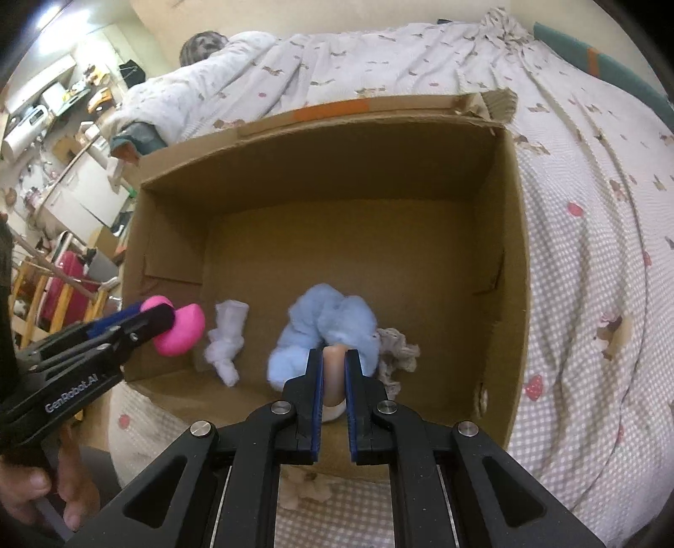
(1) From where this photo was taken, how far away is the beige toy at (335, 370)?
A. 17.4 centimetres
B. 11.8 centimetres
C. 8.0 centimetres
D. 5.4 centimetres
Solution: B
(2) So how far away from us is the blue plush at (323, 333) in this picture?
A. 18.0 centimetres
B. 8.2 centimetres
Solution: A
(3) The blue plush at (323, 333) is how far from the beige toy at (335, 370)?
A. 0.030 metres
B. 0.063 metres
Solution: B
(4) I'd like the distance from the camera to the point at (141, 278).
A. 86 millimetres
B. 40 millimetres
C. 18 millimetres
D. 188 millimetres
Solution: D
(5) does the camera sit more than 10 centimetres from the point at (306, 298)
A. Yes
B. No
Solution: A
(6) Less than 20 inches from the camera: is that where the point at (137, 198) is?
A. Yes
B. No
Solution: A
